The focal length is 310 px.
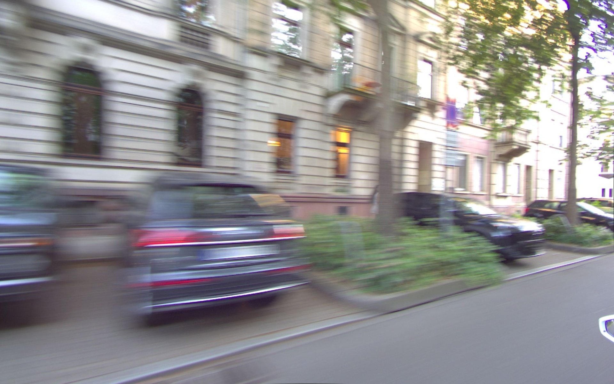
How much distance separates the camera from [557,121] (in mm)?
24380

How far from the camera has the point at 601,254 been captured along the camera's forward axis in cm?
894

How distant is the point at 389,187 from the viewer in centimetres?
529

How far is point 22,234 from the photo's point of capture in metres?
2.93

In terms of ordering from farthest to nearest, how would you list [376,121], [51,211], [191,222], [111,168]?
1. [111,168]
2. [376,121]
3. [51,211]
4. [191,222]

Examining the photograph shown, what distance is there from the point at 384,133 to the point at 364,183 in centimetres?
755

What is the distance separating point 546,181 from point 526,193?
383 cm

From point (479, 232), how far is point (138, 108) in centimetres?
896

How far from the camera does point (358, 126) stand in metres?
12.4

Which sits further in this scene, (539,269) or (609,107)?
(609,107)

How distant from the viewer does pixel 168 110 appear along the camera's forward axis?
8.59 m

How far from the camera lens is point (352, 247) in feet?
16.2

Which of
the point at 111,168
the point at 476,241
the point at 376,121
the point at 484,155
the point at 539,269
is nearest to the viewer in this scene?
the point at 376,121

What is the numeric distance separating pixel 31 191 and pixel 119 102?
4.28 meters

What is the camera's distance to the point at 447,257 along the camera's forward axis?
5131 mm

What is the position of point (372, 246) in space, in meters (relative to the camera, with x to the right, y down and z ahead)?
(1.06, 0.84, 5.31)

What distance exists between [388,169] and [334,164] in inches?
282

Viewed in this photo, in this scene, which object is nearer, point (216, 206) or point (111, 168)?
point (216, 206)

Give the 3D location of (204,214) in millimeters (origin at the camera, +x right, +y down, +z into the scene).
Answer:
(-1066, 197, 3204)

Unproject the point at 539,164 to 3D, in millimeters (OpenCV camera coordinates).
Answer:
(15985, -1970, 21916)

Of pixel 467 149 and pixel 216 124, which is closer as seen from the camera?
pixel 216 124

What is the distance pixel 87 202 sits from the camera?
790 cm

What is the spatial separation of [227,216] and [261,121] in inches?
291
